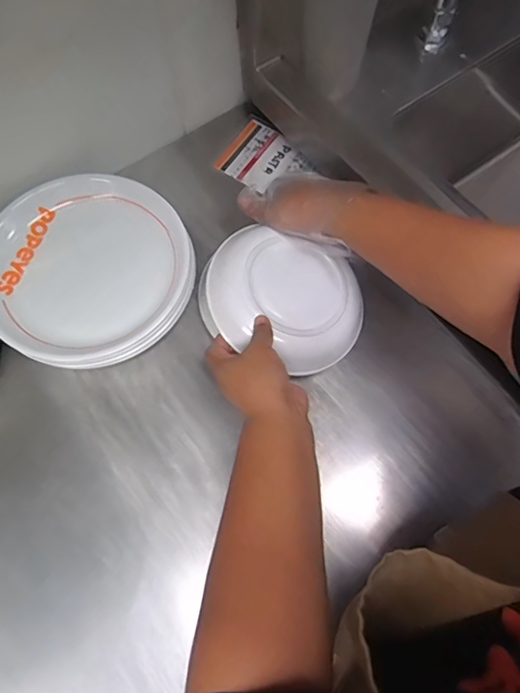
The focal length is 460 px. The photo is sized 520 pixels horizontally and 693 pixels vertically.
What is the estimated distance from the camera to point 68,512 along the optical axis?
0.469 meters

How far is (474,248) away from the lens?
0.343 m

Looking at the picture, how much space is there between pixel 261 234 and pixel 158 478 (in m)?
0.273

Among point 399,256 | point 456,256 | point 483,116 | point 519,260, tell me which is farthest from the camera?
point 483,116

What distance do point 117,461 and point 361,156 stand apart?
1.376ft

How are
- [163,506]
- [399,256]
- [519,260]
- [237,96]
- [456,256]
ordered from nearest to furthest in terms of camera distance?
[519,260], [456,256], [399,256], [163,506], [237,96]

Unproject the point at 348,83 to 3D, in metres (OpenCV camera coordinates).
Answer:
(0.106, -0.316, 0.554)

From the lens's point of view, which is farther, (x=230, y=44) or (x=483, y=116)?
(x=483, y=116)

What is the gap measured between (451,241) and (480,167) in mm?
674

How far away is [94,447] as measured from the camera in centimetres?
48.8

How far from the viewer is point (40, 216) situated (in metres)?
0.528

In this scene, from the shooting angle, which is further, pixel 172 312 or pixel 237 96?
pixel 237 96

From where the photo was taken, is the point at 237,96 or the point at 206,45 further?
the point at 237,96

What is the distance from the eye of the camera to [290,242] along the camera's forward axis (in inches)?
18.96

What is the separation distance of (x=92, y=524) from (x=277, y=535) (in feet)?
0.827

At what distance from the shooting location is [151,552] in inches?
17.72

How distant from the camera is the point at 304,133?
0.549 m

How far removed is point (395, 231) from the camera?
15.26 inches

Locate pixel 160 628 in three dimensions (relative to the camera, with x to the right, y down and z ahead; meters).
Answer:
(-0.091, 0.259, 0.423)

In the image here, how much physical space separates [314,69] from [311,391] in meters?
0.381

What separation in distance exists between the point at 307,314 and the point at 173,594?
0.297 metres

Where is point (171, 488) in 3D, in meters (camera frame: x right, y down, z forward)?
(-0.089, 0.144, 0.466)

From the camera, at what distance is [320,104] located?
0.516 metres
